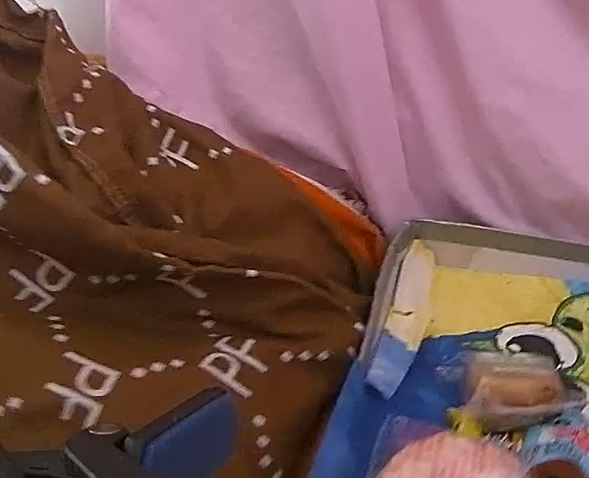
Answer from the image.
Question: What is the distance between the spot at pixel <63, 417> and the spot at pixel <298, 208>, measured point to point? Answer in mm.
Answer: 171 mm

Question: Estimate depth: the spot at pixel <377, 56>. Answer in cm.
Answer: 37.9 cm

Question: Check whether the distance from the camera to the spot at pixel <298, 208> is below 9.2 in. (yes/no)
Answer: No

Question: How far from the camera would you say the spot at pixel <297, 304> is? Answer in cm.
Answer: 29.9 cm

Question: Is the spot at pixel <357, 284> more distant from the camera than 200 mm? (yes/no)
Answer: Yes

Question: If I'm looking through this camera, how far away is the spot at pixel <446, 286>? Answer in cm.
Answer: 39.0 cm

